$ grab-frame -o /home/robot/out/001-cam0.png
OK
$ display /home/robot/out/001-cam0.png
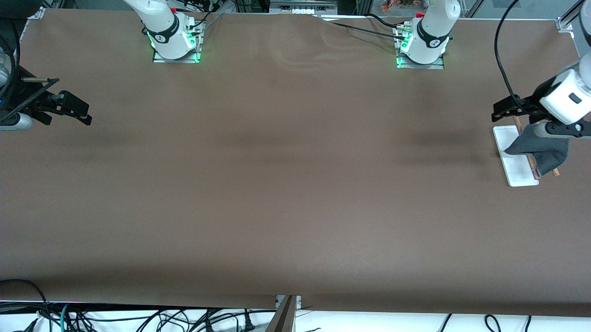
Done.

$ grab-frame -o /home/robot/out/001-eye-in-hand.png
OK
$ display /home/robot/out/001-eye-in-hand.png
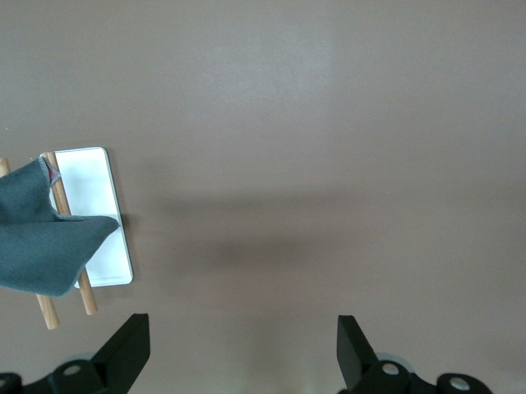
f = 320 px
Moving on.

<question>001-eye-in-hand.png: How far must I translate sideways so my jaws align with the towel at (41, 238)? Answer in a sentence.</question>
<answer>For the fingers to line up with the towel at (41, 238), the hand should shift 25 centimetres left.</answer>
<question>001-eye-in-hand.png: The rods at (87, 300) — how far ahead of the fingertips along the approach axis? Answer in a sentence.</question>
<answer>Along the gripper's pointing direction, the rods at (87, 300) lie ahead of the fingertips by 29 centimetres.</answer>
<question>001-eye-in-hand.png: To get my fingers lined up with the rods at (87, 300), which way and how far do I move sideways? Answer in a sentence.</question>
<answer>The lateral offset of the rods at (87, 300) from the gripper fingertips is 25 centimetres left.</answer>
